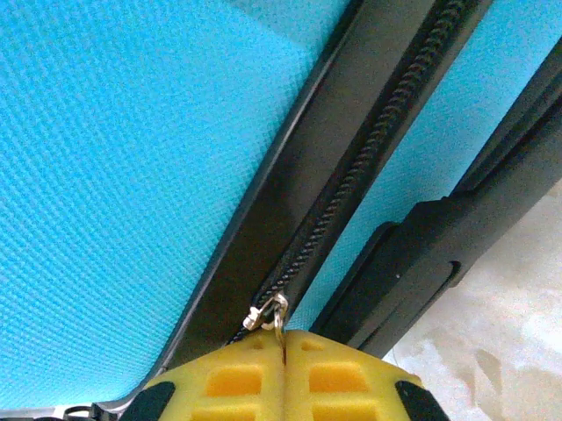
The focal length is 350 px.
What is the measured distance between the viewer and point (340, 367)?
0.233 feet

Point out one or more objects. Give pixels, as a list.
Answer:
- black zipper band [378, 149]

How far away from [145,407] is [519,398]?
0.13 m

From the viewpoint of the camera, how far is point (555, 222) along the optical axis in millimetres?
126

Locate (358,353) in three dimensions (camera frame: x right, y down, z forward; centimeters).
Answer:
(1.7, 3.0, 7.4)

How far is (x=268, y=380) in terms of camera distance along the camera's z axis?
0.07 m

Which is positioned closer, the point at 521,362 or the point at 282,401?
the point at 282,401

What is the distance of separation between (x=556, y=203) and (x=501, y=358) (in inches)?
2.40

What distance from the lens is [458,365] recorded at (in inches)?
5.45

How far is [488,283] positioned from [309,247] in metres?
0.10

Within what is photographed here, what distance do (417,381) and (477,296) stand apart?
9.3cm

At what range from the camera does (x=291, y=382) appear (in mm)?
64

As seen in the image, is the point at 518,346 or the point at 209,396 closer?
the point at 209,396

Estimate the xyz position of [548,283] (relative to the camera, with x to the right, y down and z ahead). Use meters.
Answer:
(0.096, 0.025, 0.122)

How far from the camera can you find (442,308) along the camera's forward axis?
149 mm

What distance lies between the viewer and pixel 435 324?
0.15m

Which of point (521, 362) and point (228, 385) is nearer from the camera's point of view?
point (228, 385)

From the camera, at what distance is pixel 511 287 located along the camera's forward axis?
5.16 inches
